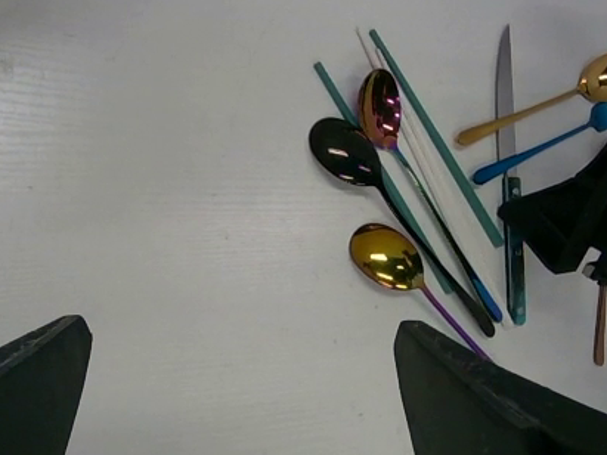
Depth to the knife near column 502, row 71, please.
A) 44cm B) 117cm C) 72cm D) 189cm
A)
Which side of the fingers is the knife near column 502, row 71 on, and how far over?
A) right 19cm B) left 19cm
A)
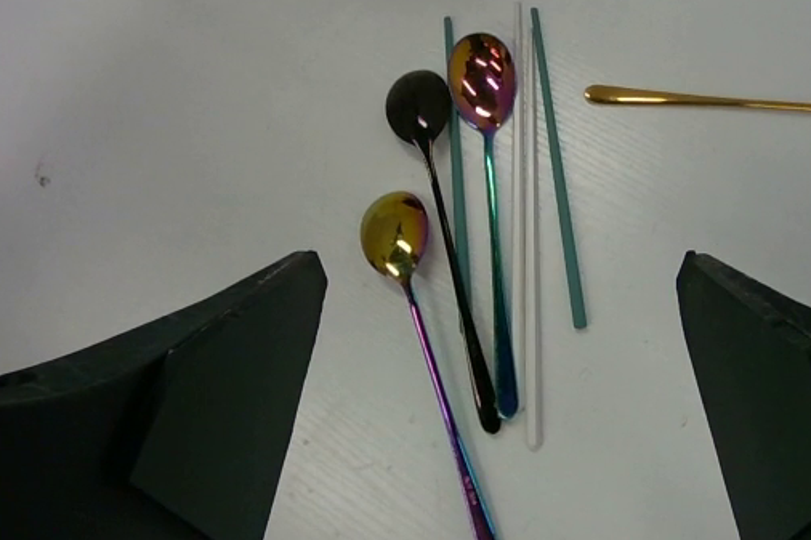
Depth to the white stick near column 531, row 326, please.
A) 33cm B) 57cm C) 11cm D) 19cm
A)
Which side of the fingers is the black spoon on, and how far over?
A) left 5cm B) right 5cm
A)
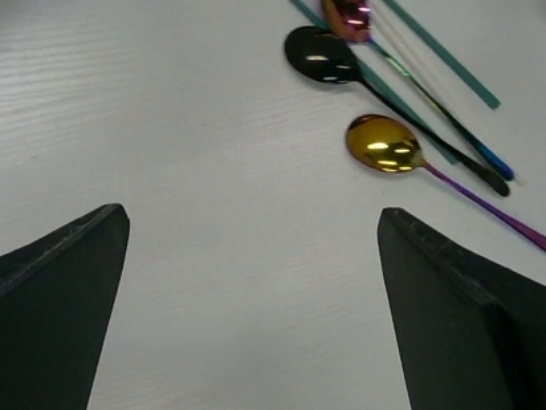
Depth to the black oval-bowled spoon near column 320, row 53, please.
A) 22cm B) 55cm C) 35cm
C)
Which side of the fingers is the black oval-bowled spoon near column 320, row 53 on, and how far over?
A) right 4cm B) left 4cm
A)
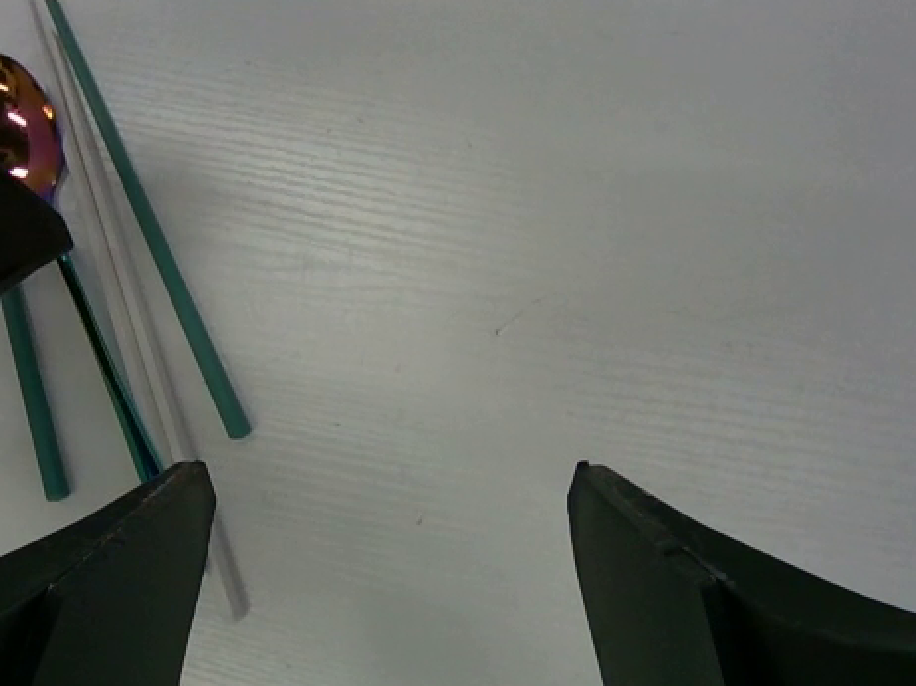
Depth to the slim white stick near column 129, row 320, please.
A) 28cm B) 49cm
A)
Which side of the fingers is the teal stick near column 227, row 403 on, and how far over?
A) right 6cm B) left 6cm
B)
